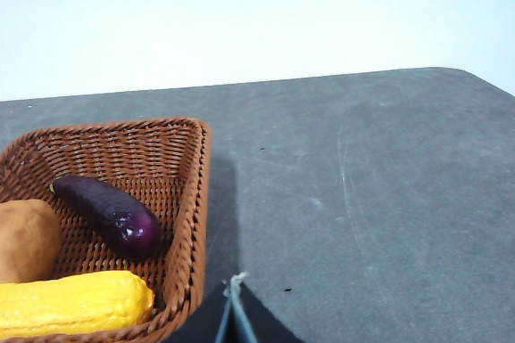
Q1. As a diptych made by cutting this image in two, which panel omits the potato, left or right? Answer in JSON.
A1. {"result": "right"}

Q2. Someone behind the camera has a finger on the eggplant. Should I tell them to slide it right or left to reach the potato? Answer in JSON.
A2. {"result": "left"}

